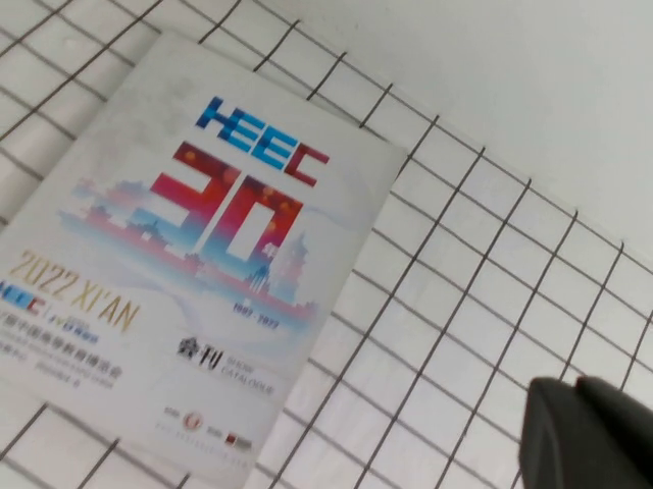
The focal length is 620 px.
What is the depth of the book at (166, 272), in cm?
46.6
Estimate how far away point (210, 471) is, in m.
0.39
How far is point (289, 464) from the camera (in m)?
0.41
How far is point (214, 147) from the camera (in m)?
0.47
